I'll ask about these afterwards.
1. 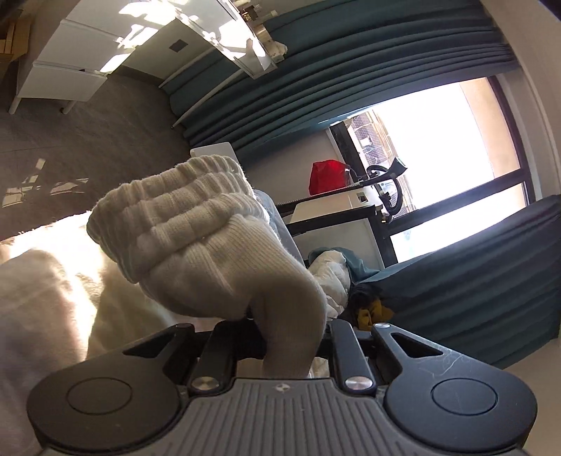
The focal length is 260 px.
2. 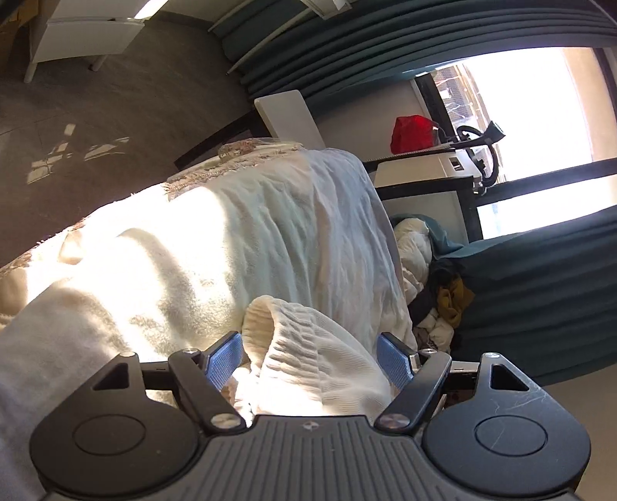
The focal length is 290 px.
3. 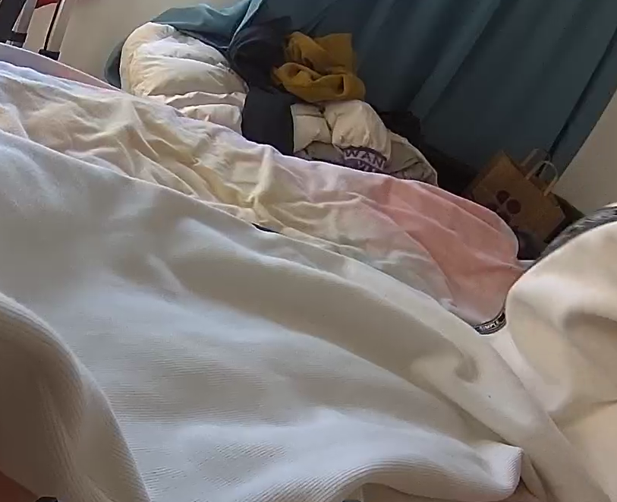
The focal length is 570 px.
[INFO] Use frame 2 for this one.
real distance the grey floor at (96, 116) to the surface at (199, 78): 0.66 m
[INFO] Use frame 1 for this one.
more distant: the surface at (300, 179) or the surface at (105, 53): The surface at (300, 179)
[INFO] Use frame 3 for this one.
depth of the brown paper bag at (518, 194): 1.85 m
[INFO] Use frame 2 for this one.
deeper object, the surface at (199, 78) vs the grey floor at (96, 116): The surface at (199, 78)
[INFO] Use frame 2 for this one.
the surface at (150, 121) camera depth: 0.87 m
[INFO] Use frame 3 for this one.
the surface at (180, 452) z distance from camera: 0.21 m
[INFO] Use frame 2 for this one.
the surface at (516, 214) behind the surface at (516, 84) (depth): 0.36 m
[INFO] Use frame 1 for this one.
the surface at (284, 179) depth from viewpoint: 1.64 m
